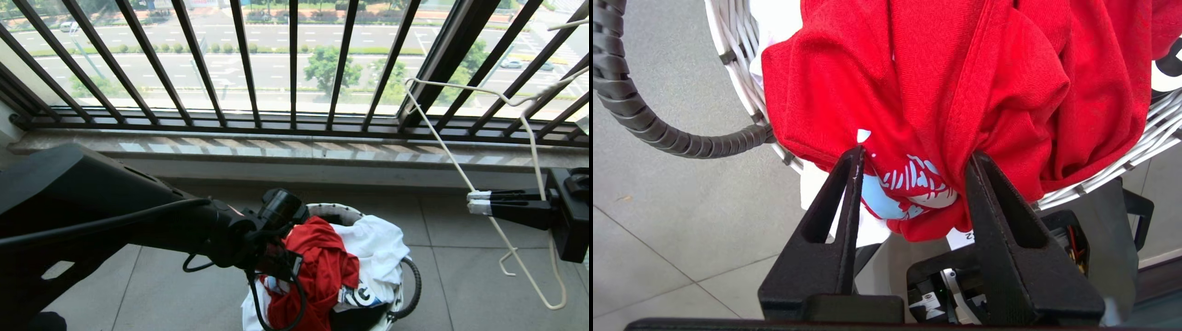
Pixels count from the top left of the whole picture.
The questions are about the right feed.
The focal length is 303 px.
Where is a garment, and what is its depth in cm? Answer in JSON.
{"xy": [951, 78], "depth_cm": 12.5}
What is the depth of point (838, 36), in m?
0.124
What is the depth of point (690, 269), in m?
0.691
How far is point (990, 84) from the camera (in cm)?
12.3
